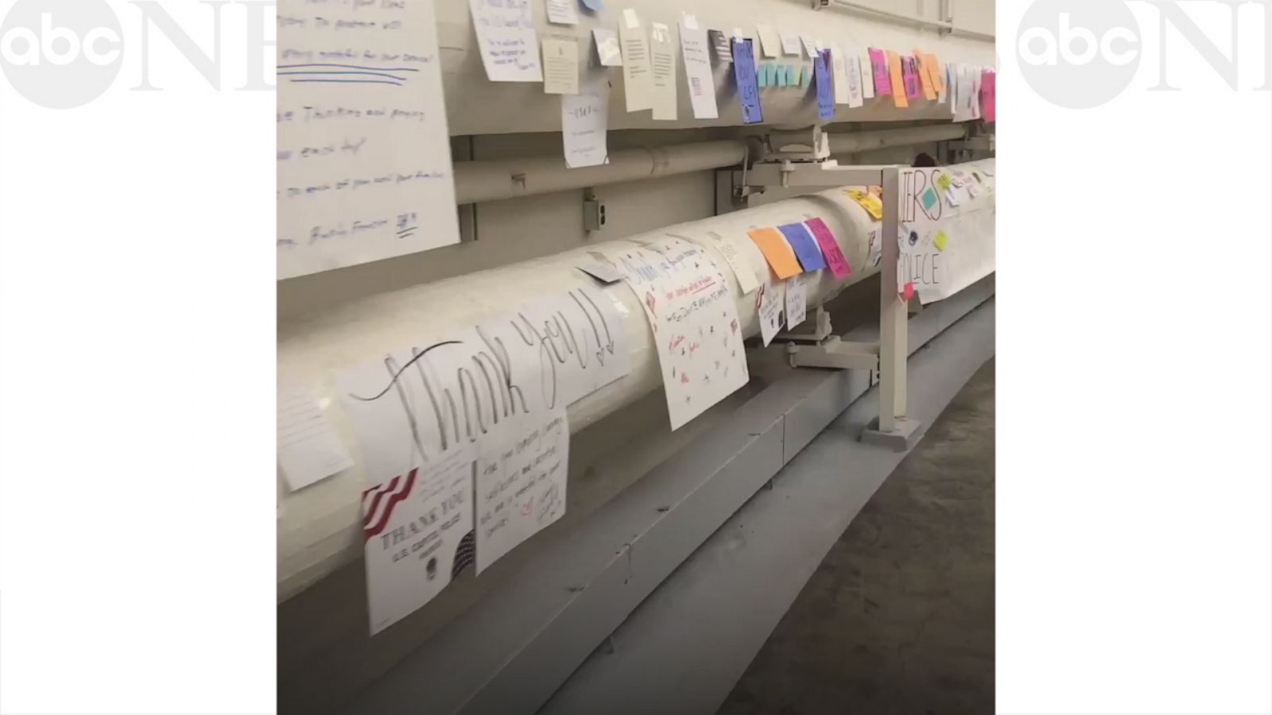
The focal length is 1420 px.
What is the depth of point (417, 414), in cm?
295.4
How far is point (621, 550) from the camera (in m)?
4.242
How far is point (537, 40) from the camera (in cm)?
350.0
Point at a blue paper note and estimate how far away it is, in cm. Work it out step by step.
Location: (747, 82)
Opposite edges: (741, 40), (752, 124)
Apparent size = sqrt((752 - 741)^2 + (124 - 40)^2) = 85 px
True size: about 27.7 cm
Depth = focal length * true size / apparent size = 1420 * 27.7 / 85 = 462.8 cm
